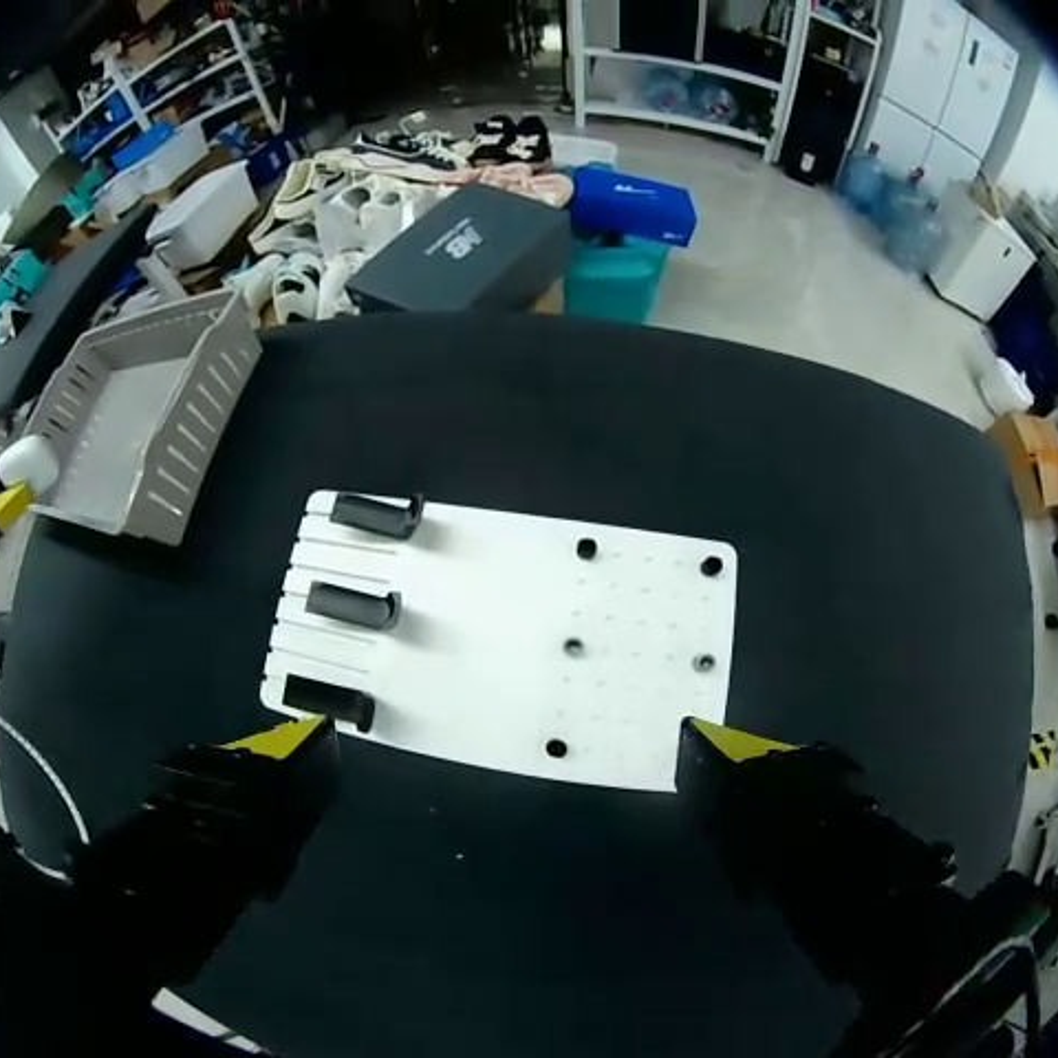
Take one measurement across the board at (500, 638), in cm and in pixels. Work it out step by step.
Physical size ~ 15.9 cm
Edge pixels: (483, 768), (518, 515)
Size in the image = sqrt((518 - 483)**2 + (768 - 515)**2) = 255 px
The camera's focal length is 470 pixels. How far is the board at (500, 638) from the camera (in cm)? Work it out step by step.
Distance from the camera = focal length * physical size / size in the image = 470 * 15.9 / 255 = 29.3 cm
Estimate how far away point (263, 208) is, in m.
1.142
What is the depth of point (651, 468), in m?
0.311
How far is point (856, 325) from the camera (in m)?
1.269
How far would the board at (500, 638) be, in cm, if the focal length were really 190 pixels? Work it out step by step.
Distance from the camera = focal length * physical size / size in the image = 190 * 15.9 / 255 = 11.8 cm
